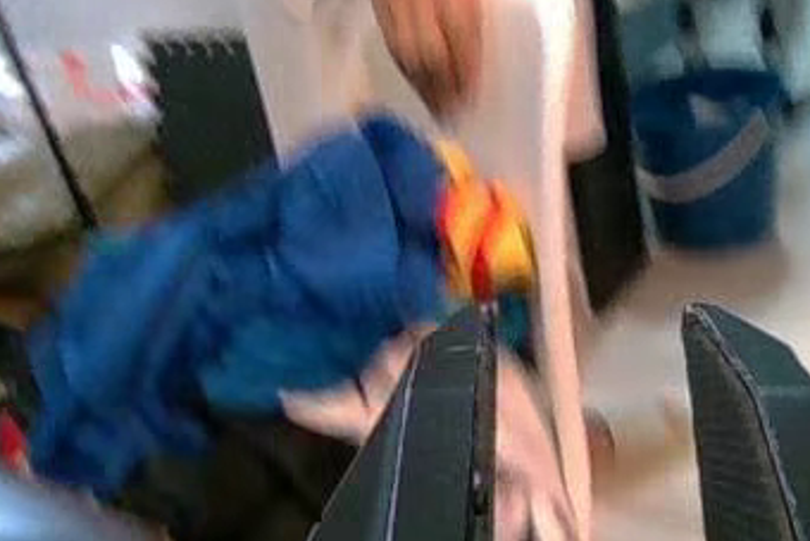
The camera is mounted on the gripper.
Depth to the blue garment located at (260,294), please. Seen from the camera, the blue garment located at (260,294) lies at a depth of 50.3cm.
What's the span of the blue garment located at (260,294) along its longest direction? A ruler laid along the blue garment located at (260,294) would read about 22.5cm.
